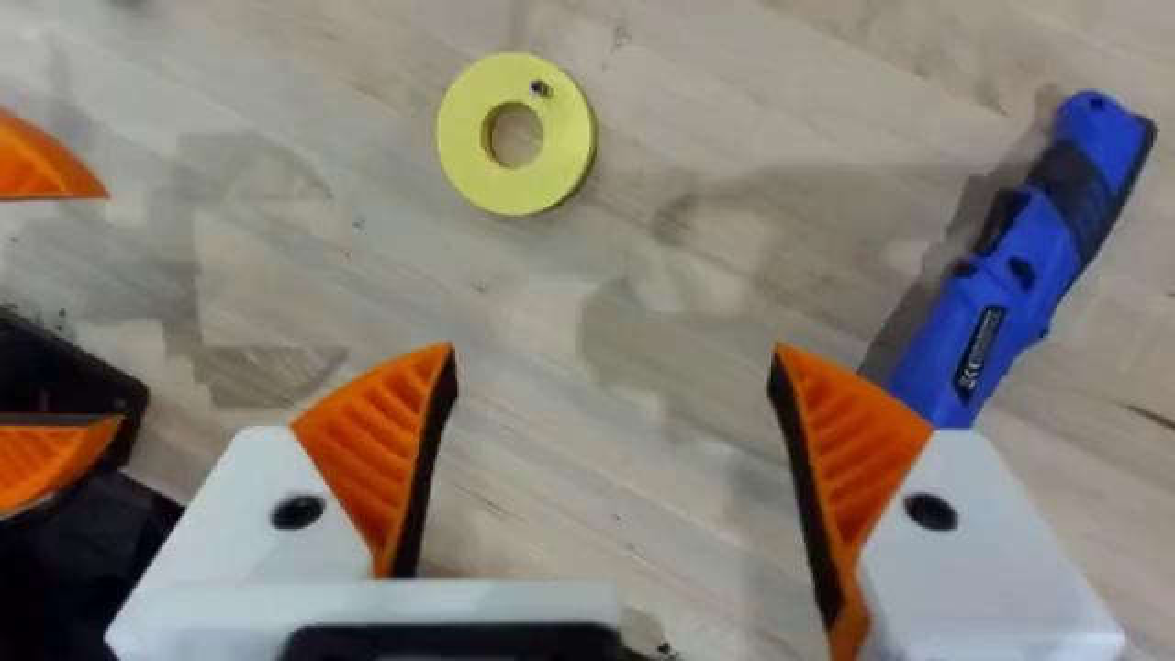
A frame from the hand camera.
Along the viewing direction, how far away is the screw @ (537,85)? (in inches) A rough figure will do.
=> I'd say 14 in.
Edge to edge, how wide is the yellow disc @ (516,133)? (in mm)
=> About 90 mm.
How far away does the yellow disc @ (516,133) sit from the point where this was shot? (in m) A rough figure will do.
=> Maybe 0.39 m.
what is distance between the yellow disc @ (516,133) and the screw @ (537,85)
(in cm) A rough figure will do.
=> Approximately 3 cm.
